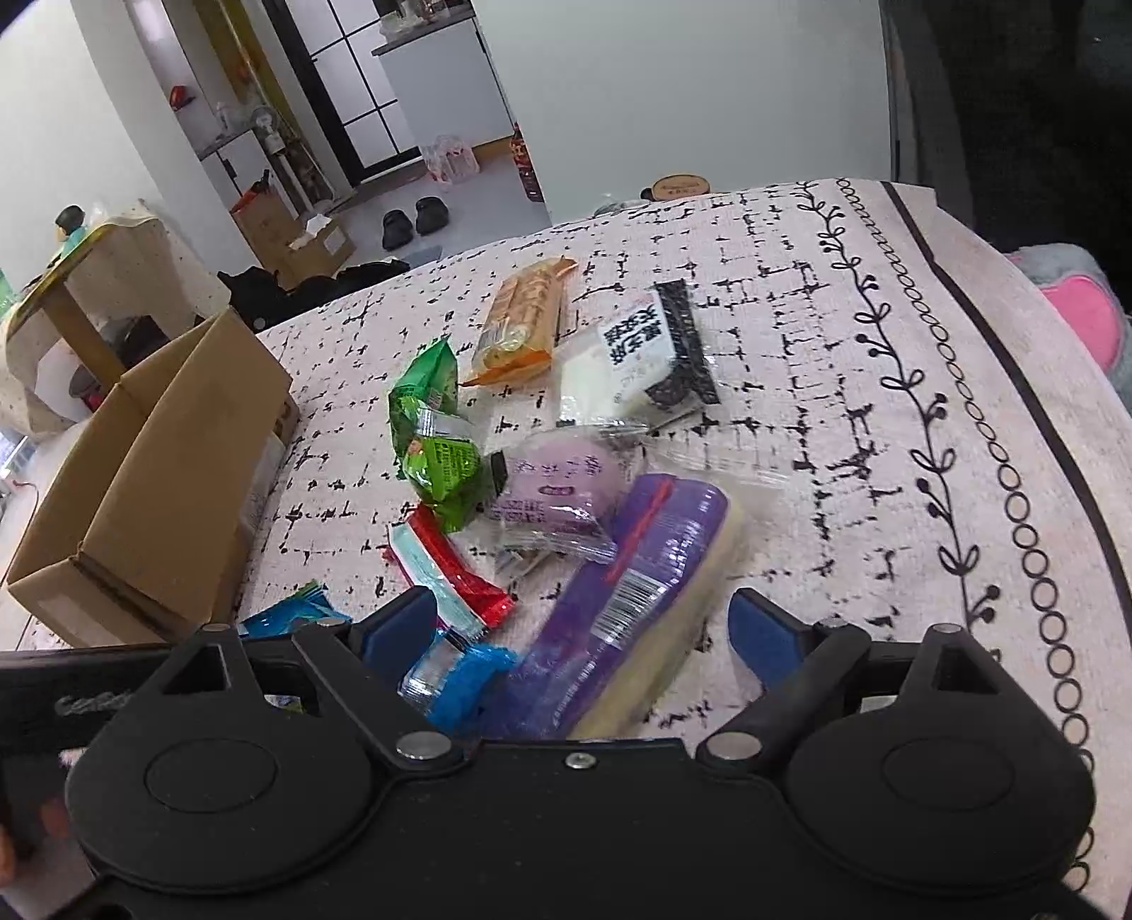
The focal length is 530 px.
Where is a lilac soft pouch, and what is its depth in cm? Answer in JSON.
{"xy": [619, 634], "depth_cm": 13.8}
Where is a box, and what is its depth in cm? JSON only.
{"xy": [135, 548], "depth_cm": 17.0}
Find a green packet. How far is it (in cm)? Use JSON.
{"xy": [430, 378], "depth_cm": 22.4}
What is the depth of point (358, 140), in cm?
249.3
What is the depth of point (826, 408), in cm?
19.1
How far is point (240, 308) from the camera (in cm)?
123.4
